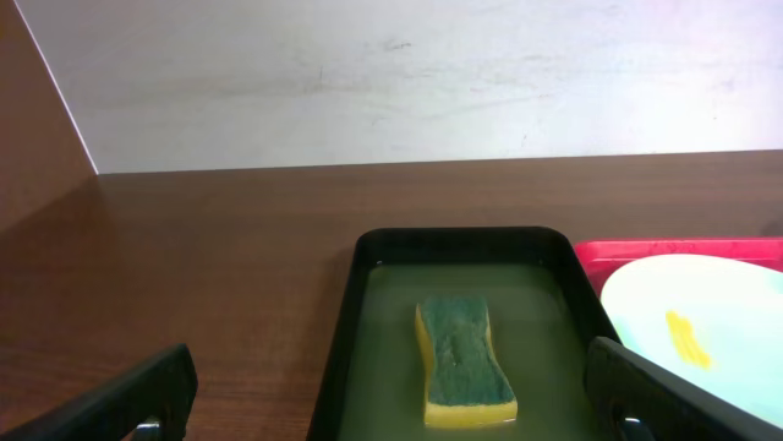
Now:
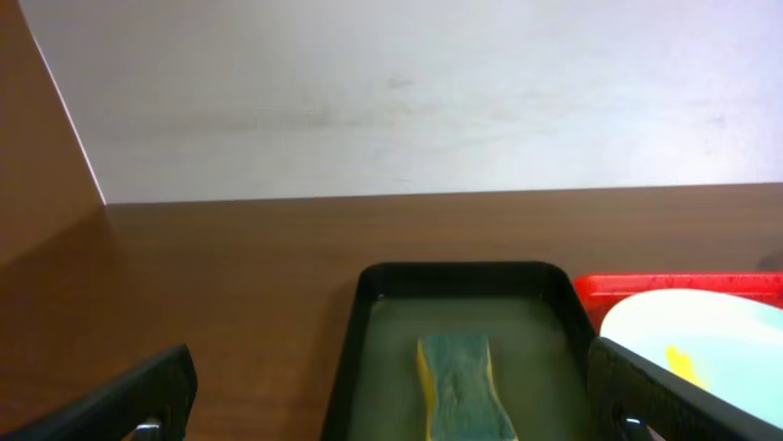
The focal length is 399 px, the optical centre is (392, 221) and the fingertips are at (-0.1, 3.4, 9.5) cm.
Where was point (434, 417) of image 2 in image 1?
[433, 379]
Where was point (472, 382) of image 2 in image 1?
[471, 345]
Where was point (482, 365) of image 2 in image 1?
[481, 328]
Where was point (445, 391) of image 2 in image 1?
[444, 354]
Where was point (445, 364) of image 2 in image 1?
[444, 327]
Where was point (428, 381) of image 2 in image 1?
[427, 345]
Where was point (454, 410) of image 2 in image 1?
[453, 373]
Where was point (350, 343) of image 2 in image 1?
[347, 308]
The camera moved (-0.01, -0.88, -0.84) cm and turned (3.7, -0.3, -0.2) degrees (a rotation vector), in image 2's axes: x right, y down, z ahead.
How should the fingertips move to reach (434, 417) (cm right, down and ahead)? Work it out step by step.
Match in image 1: (433, 379)
Lens distortion: small
Corrected for the turn = (433, 379) rotated by (-3.7, 0.3, 0.2) degrees = (436, 410)
Parallax in y = 410 − 417 = -7 px, too small to triangulate
Estimated depth ≈ 25.2 cm
Right of the camera = (x − centre x) × depth / focal length = (434 − 392) × 25.2 / 399 = 2.7 cm
Down from the camera = (y − centre y) × depth / focal length = (417 − 221) × 25.2 / 399 = 12.4 cm
Offset = (right, down, depth) − fingertips = (2.7, 12.4, 25.2) − (-0.1, 3.4, 9.5) = (2.8, 9.0, 15.7) cm
If I closed now, would that point be between the fingertips? no
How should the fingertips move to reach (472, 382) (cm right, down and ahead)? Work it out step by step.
Match in image 1: (471, 345)
Lens distortion: small
Corrected for the turn = (471, 345) rotated by (-3.7, 0.3, 0.2) degrees = (475, 374)
Parallax in y = 374 − 382 = -8 px, too small to triangulate
Estimated depth ≈ 27.0 cm
Right of the camera = (x − centre x) × depth / focal length = (472 − 392) × 27.0 / 399 = 5.4 cm
Down from the camera = (y − centre y) × depth / focal length = (382 − 221) × 27.0 / 399 = 10.9 cm
Offset = (right, down, depth) − fingertips = (5.4, 10.9, 27.0) − (-0.1, 3.4, 9.5) = (5.5, 7.5, 17.5) cm
If I closed now, would that point be between the fingertips? no
